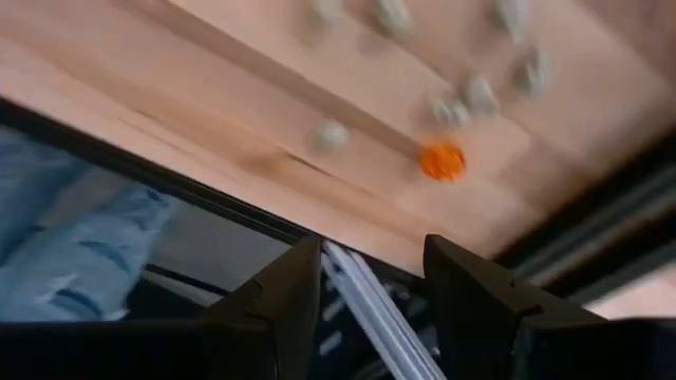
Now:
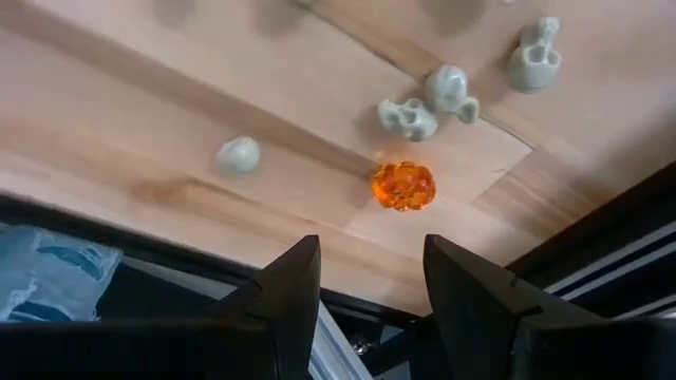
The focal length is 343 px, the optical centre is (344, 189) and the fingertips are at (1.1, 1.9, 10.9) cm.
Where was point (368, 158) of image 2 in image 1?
[420, 142]
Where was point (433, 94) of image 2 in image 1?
[467, 96]
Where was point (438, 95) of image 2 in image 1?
[472, 96]
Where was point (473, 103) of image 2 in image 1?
[494, 104]
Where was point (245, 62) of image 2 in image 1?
[348, 72]
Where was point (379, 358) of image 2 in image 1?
[414, 321]
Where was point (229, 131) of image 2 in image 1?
[329, 120]
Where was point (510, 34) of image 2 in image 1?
[518, 58]
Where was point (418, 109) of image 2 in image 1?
[458, 105]
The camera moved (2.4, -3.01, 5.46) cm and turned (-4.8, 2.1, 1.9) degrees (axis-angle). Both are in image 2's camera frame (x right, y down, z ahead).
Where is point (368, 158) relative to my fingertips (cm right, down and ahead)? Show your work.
In image 1: (420, 142)
Lens distortion: small
With the camera's turn undone = (420, 142) rotated by (4.8, -2.1, -1.9) degrees = (406, 110)
Shift in y = 110 - 158 = -48 px
Pixels from centre = 110 - 189 = -79 px
Depth = (focal length · move down - pixels from centre · move ahead) / shift = (343 · (-3.01) - (-79) · 5.46) / (-48) = (-1032.43 - (-431.34)) / (-48) = -601.09 / (-48) = 12.5 cm
Right of the camera = (x - centre x) · depth / focal length = (368 - 344) · 12.5 / 343 = 0.9 cm
Down from the camera = (y - centre y) · depth / focal length = (158 - 189) · 12.5 / 343 = -1.1 cm
Offset = (right, down, depth) - fingertips = (0.9, -1.1, 12.5) - (1.1, 1.9, 10.9) = (-0.2, -3.0, 1.6) cm
Between the fingers? no
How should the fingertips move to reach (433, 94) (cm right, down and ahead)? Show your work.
In image 1: (467, 96)
Lens distortion: small
With the camera's turn undone = (467, 96) rotated by (4.8, -2.1, -1.9) degrees = (452, 62)
Shift in y = 62 - 94 = -32 px
Pixels from centre = 62 - 189 = -127 px
Depth = (focal length · move down - pixels from centre · move ahead) / shift = (343 · (-3.01) - (-127) · 5.46) / (-32) = (-1032.43 - (-693.42)) / (-32) = -339.01 / (-32) = 10.6 cm
Right of the camera = (x - centre x) · depth / focal length = (433 - 344) · 10.6 / 343 = 2.8 cm
Down from the camera = (y - centre y) · depth / focal length = (94 - 189) · 10.6 / 343 = -2.9 cm
Offset = (right, down, depth) - fingertips = (2.8, -2.9, 10.6) - (1.1, 1.9, 10.9) = (1.7, -4.8, -0.3) cm
Between the fingers? no
